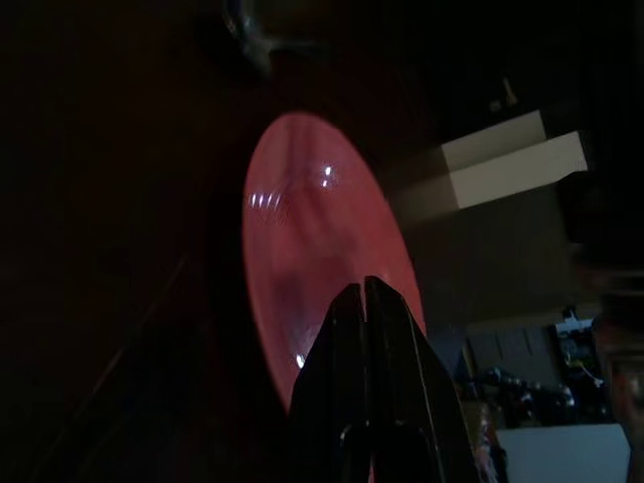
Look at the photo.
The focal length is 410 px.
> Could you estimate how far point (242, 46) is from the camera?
It's roughly 0.207 meters from the lens.
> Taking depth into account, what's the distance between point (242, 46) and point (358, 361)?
I get 0.186 meters.
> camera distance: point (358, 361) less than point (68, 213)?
Yep
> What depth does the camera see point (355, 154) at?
Around 0.280 meters.
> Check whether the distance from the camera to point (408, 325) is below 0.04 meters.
Nope
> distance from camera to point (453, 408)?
Estimated at 0.070 meters.
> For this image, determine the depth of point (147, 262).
Somewhere near 0.135 meters.
